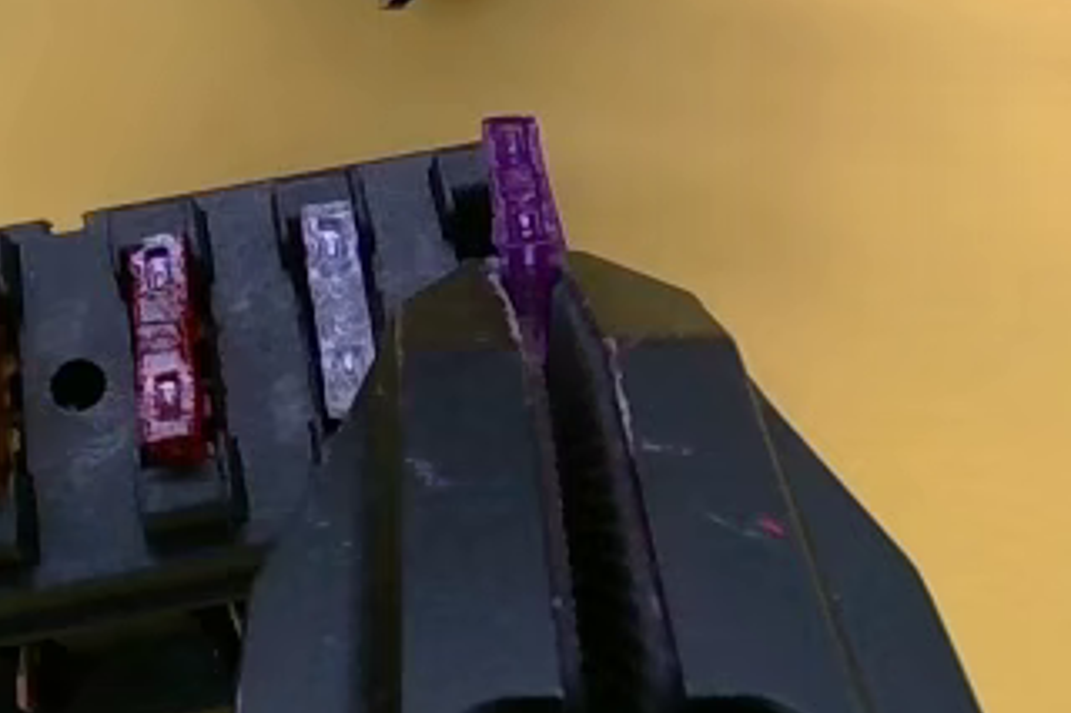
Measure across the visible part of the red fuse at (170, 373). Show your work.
Physical size ~ 2.2 cm
Edges: (156, 235), (179, 462)
Apparent size = sqrt((179 - 156)**2 + (462 - 235)**2) = 228 px
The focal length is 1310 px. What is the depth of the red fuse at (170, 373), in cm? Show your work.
Distance from the camera = focal length * physical size / apparent size = 1310 * 2.2 / 228 = 12.6 cm
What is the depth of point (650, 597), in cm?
6.4
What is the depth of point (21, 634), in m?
0.117
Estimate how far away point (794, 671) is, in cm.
6.0
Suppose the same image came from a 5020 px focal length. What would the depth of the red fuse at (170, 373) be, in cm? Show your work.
Distance from the camera = focal length * physical size / apparent size = 5020 * 2.2 / 228 = 48.4 cm
